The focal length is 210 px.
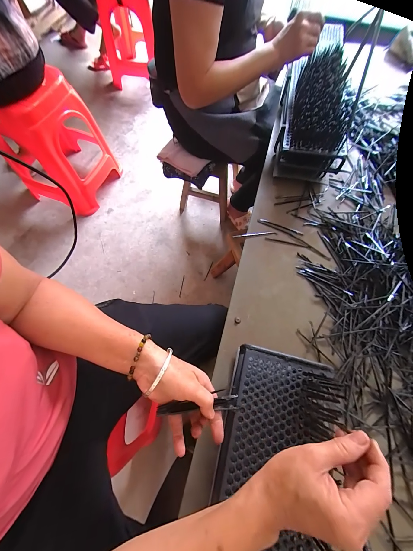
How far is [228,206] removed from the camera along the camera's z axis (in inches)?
44.27

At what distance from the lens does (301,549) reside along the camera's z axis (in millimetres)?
260

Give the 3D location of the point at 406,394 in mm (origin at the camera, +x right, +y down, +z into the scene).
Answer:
(364, 218, 390)

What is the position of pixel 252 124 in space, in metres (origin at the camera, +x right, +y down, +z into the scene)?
(0.146, -0.483, 0.684)

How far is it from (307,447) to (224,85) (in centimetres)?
75.6

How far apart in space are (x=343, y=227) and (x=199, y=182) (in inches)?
21.72

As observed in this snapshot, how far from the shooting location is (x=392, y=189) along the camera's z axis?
1.867ft

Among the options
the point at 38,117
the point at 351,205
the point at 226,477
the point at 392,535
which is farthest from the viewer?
the point at 38,117

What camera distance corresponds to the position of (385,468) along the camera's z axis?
0.636ft

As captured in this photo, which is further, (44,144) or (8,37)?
(44,144)

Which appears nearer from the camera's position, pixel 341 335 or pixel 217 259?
pixel 341 335

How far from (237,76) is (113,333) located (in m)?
0.669

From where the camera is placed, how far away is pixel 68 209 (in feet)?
3.709

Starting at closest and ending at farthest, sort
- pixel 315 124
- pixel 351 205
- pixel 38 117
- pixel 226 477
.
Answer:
pixel 226 477
pixel 315 124
pixel 351 205
pixel 38 117

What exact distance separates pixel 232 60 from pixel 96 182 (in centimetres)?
90.7

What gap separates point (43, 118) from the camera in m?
0.844

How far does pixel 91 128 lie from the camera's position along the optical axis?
3.450 feet

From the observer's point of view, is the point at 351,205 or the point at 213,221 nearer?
the point at 351,205

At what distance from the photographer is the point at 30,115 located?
78.6 cm

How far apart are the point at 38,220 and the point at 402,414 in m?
1.615

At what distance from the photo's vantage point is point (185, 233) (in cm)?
113.4

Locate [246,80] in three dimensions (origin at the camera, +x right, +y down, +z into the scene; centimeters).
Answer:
(10.7, -51.6, 56.7)

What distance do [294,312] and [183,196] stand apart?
0.872 m
